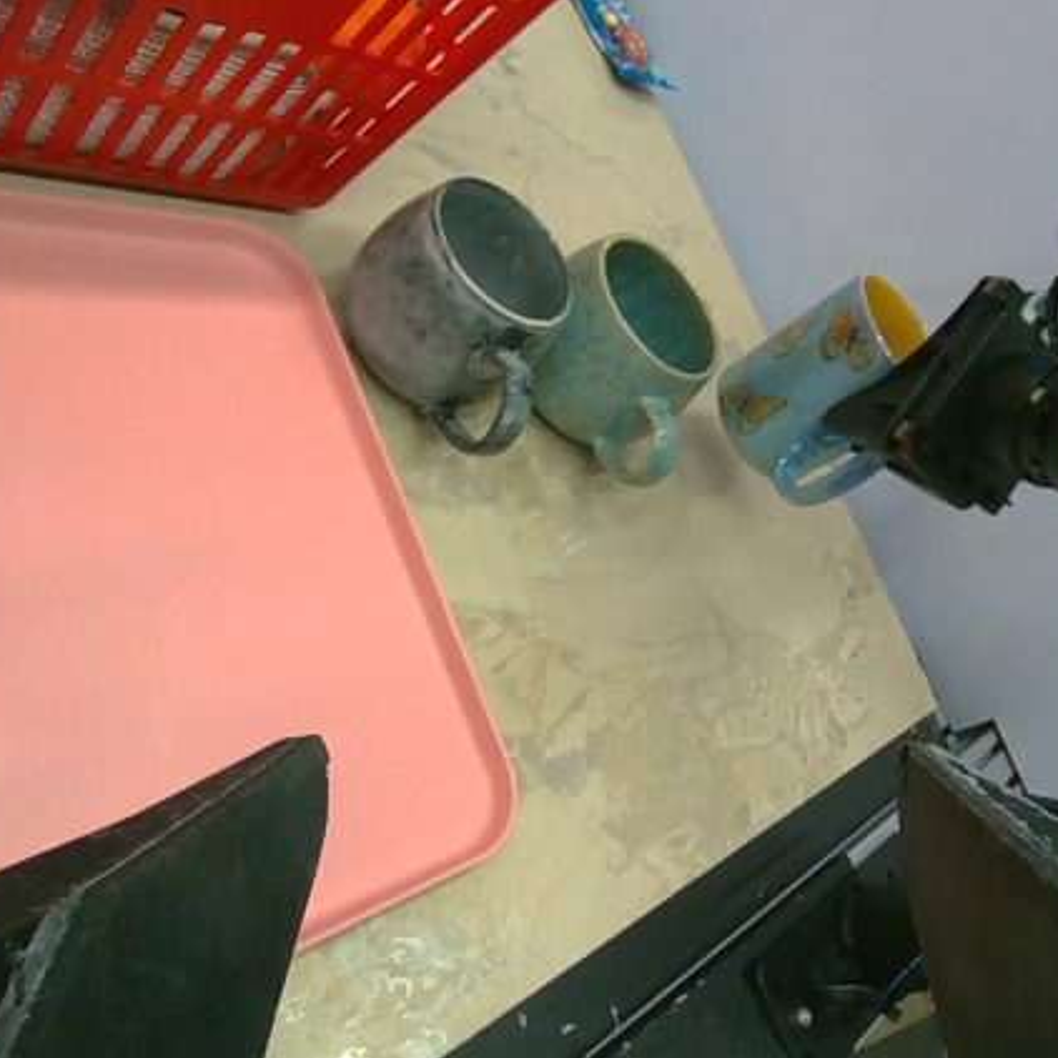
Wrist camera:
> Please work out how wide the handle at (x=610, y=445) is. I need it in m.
The handle at (x=610, y=445): about 0.046 meters.
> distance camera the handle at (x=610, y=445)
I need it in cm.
It's about 53.6 centimeters away.
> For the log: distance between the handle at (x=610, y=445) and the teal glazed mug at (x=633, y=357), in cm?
That's roughly 5.3 centimeters.
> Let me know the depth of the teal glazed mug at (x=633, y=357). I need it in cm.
Looks like 50.3 centimeters.
